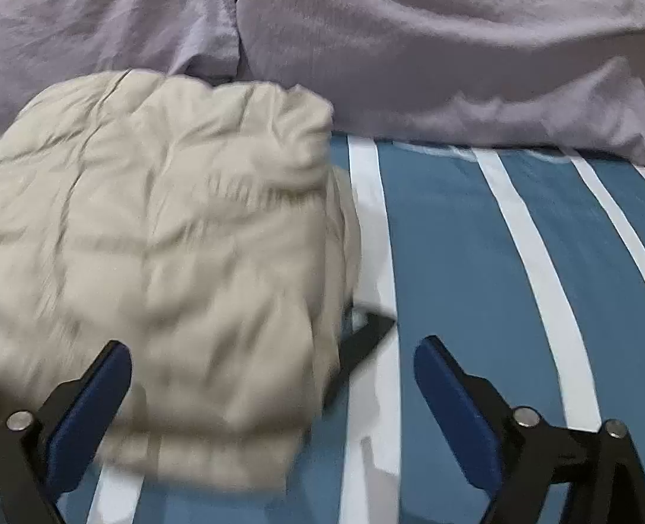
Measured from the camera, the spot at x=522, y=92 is 307 millimetres away.
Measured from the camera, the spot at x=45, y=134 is 183 millimetres away.
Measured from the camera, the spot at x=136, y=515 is 139 millimetres away.
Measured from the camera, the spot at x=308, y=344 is 133 millimetres away.
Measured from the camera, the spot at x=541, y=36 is 269 millimetres away.
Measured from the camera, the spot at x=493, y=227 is 271 millimetres away.
